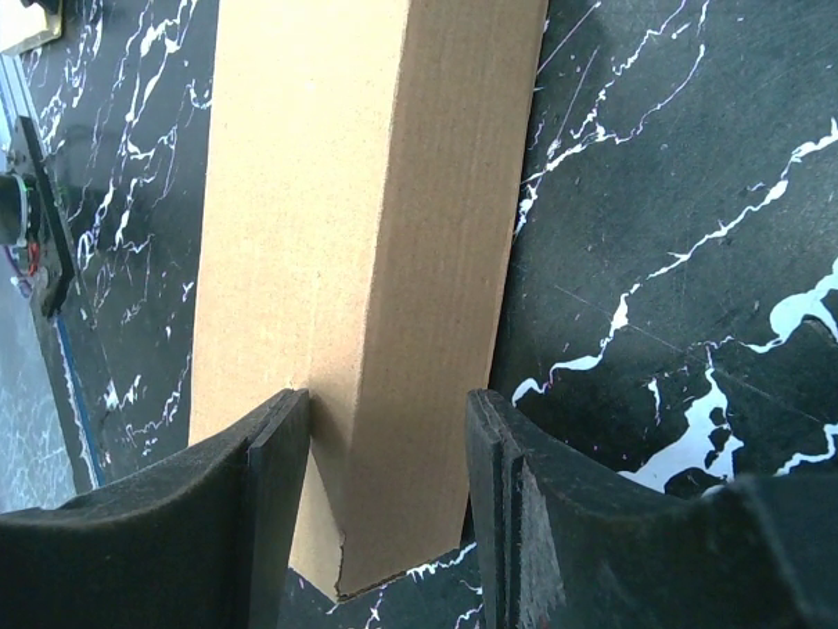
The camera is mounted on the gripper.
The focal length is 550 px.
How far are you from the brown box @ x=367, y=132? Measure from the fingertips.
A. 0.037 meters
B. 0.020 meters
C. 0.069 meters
C
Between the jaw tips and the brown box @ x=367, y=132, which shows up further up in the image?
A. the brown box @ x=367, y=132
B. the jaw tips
A
